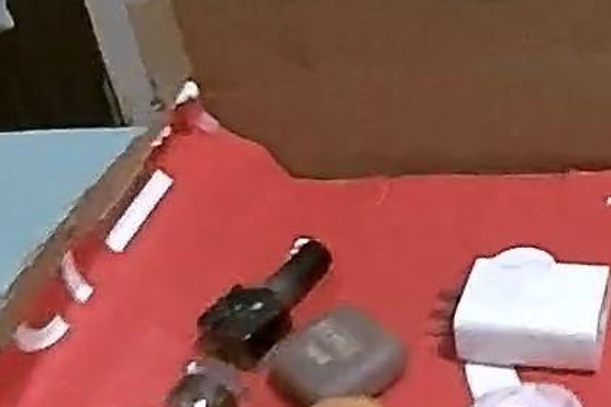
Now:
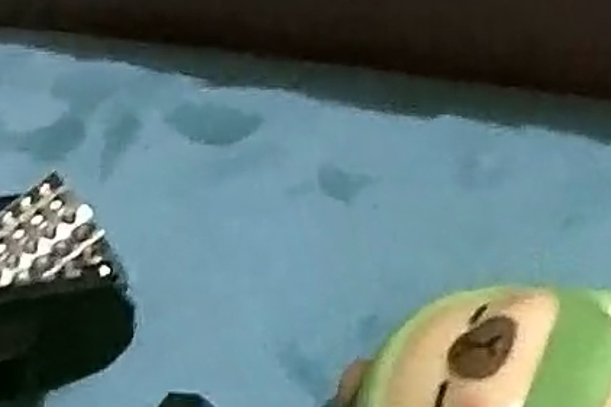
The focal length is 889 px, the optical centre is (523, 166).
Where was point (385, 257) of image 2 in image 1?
out of view
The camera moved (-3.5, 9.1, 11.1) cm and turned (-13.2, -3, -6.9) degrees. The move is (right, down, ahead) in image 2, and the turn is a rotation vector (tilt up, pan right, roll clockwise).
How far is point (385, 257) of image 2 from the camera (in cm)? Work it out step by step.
Same point in image 1: out of view, so can't triangulate
Estimated depth: about 16.1 cm
